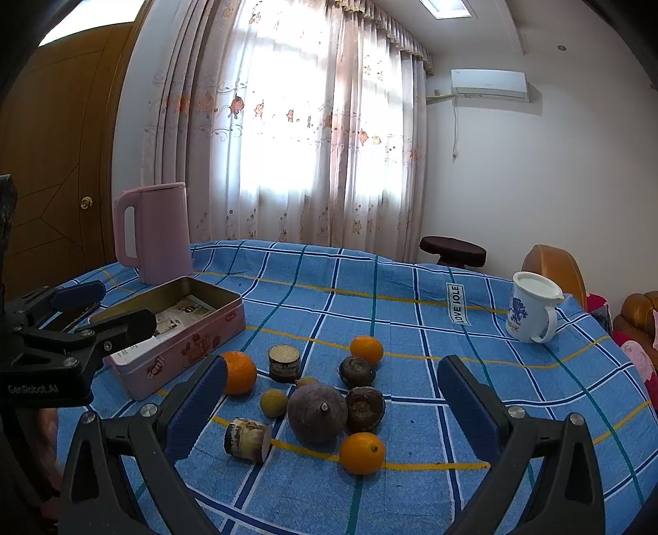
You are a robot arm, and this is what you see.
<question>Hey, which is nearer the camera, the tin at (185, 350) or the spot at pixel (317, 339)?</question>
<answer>tin at (185, 350)</answer>
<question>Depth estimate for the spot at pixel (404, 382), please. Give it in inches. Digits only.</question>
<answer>10.1</answer>
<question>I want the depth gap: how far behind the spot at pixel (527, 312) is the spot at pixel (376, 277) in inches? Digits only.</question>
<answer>6.2</answer>
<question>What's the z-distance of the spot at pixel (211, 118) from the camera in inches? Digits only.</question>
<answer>35.0</answer>
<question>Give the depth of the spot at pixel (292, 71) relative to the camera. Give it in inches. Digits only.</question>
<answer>41.6</answer>
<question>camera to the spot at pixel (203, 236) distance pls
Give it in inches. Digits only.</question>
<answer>42.3</answer>
